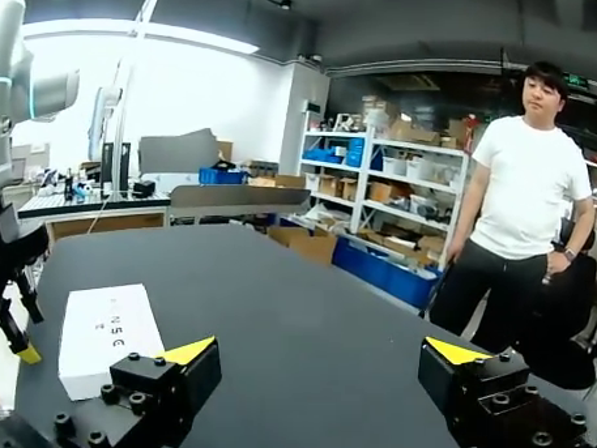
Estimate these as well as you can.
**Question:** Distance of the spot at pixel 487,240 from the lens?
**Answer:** 92.1 cm

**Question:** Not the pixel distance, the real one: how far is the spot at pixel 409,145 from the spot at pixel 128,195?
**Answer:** 249.3 cm

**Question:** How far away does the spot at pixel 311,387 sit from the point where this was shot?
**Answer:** 29.7 cm

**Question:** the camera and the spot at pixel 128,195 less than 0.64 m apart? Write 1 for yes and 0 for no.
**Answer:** 0

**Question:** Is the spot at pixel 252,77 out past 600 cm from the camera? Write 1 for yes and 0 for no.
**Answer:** 0

